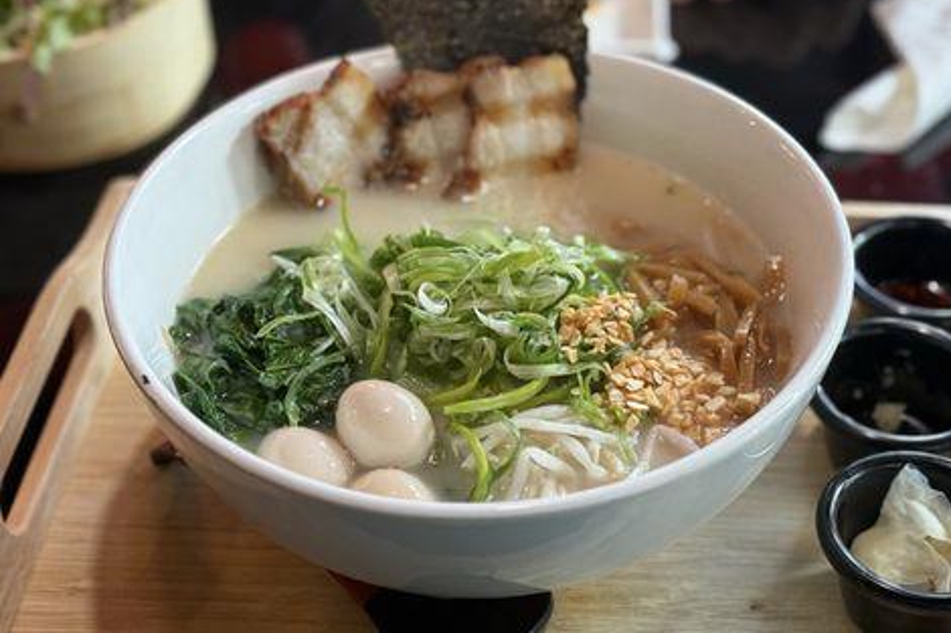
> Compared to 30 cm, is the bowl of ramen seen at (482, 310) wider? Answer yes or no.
No
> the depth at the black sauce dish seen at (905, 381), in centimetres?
Close to 65.4 cm.
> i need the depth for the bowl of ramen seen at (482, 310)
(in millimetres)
It's 594 mm away.
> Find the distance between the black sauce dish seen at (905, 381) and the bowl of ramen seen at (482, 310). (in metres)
About 0.152 m.
